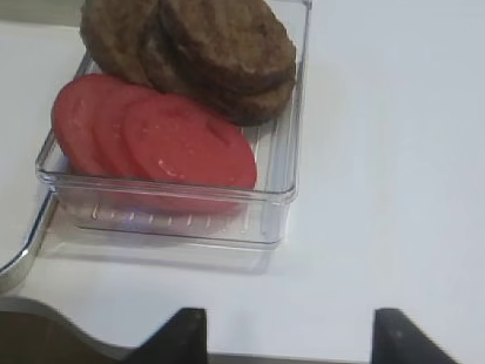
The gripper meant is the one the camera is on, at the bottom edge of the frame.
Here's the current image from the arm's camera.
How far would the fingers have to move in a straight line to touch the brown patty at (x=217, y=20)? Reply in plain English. I estimate 286 mm.
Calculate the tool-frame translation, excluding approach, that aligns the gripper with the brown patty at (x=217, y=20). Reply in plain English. It's 45 mm to the left and 59 mm up.
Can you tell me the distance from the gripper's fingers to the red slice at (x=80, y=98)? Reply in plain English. Looks like 249 mm.
